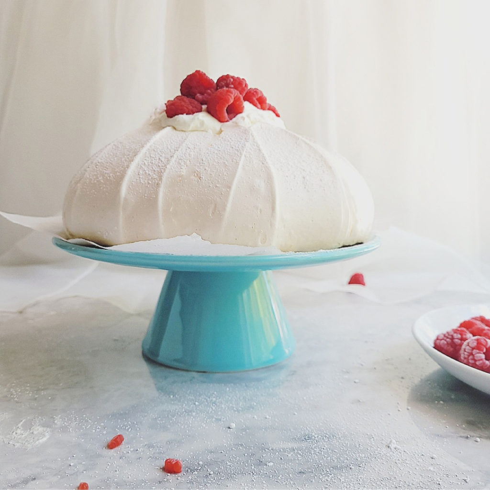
the raspberry seen at (225,104) camera range	67.5 cm
the meringue dessert depth (from camera)	62.3 cm
est. distance the raspberry seen at (225,104) to the cake stand seen at (219,306)	15.4 cm
3D distance between the meringue dessert seen at (219,179) and point (38,413)	20.3 cm
